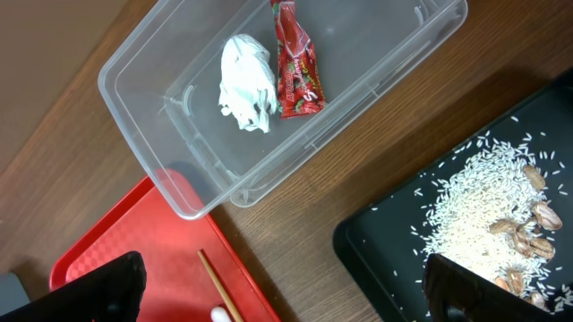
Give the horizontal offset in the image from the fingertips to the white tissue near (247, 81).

4.2 cm left or so.

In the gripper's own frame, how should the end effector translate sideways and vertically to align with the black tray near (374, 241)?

It's 9.5 cm right and 13.3 cm down.

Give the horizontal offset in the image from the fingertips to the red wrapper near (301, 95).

1.7 cm right or so.

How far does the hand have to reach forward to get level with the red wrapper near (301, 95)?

It's 24.0 cm.

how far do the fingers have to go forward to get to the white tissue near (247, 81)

25.4 cm ahead.

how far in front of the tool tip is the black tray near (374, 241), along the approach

The black tray near (374, 241) is 17.1 cm ahead.

